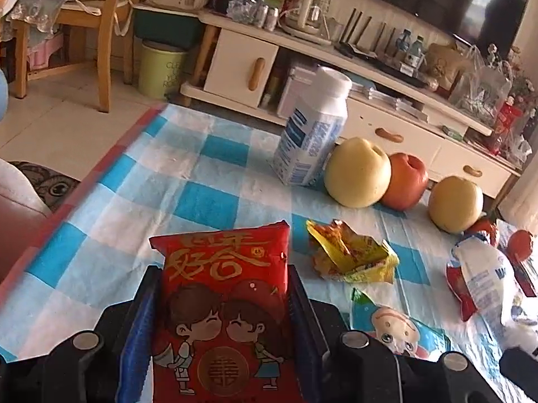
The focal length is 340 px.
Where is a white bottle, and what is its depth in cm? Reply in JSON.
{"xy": [314, 126], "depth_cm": 34.2}
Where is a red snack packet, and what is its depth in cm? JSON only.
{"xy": [224, 342], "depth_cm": 9.7}
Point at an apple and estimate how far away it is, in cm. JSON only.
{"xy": [357, 171], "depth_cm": 35.1}
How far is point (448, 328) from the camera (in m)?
0.26
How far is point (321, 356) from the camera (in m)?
0.07
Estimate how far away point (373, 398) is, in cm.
5.6
